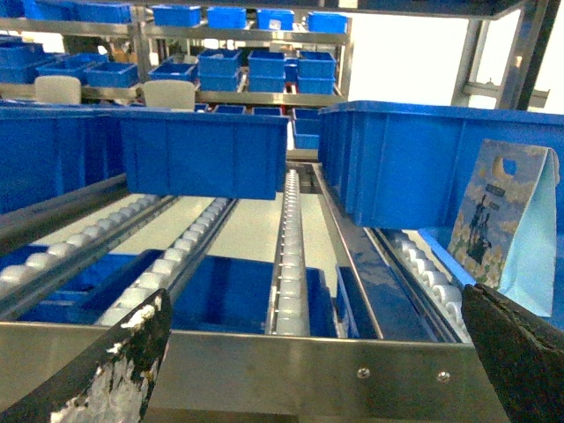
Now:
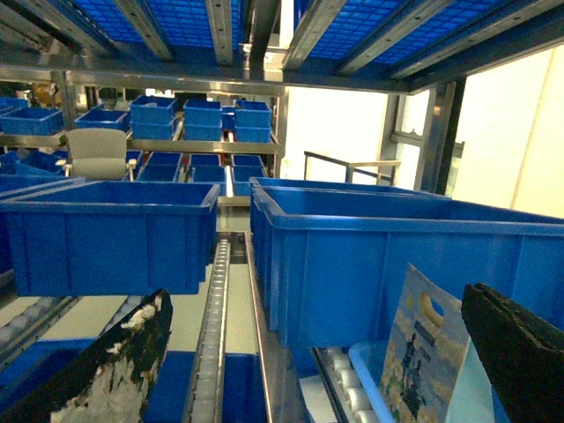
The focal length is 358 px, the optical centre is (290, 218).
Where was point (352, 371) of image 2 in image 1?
[419, 249]
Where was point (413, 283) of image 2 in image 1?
[487, 153]
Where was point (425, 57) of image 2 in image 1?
out of view
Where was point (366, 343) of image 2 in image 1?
[434, 227]
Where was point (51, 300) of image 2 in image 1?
[154, 198]
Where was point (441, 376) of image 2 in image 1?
[509, 215]
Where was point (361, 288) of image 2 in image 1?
[433, 175]
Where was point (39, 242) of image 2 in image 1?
[145, 147]
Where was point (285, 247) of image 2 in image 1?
[365, 130]
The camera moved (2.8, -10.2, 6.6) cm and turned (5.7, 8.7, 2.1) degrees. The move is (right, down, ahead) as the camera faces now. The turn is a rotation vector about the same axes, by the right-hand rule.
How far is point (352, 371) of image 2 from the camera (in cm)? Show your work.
Same point in image 1: (419, 249)
Lens distortion: small
With the camera's turn undone = (419, 249) rotated by (-5.7, -8.7, -2.1) degrees = (363, 280)
Shift in y = 280 - 371 = -91 px
Pixels from centre = 280 - 218 = 62 px
Depth = (focal length · move down - pixels from centre · move ahead) / shift = (358 · (-10.2) - 62 · 6.6) / (-91) = (-3651.6 - 409.2) / (-91) = -4060.8 / (-91) = 44.6 cm
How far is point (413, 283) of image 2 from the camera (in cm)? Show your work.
Same point in image 1: (487, 153)
Lens distortion: small
With the camera's turn undone = (487, 153) rotated by (-5.7, -8.7, -2.1) degrees = (417, 187)
Shift in y = 187 - 283 = -96 px
Pixels from centre = 187 - 218 = -31 px
Depth = (focal length · move down - pixels from centre · move ahead) / shift = (358 · (-10.2) - (-31) · 6.6) / (-96) = (-3651.6 - (-204.6)) / (-96) = -3447 / (-96) = 35.9 cm
